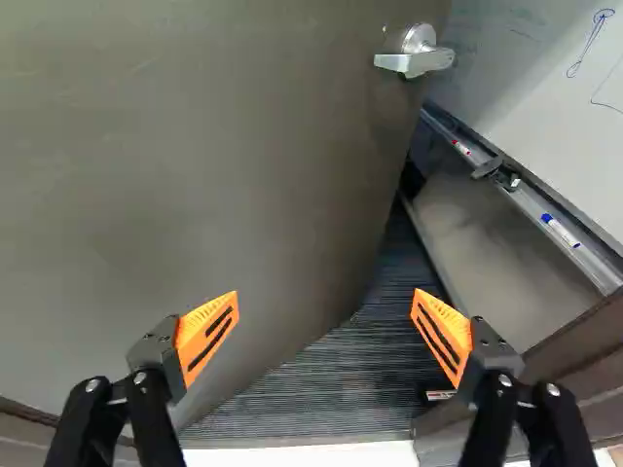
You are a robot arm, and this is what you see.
The distance between the lens and the door located at (195,174) is 33.8cm.
Weighing the spot at (460,142) against the spot at (163,370) for camera distance, the nearer is the spot at (163,370).
Along the camera's viewing axis, the spot at (119,125) is 25.9cm out.
In camera coordinates, the spot at (151,199) has a depth of 32.7cm.
Judging by eye, the spot at (288,354) is 95.7cm from the camera.
The spot at (322,192) lies at roughly 50.5cm from the camera.
The distance between the camera and the spot at (435,453) comes out to 66.9cm.
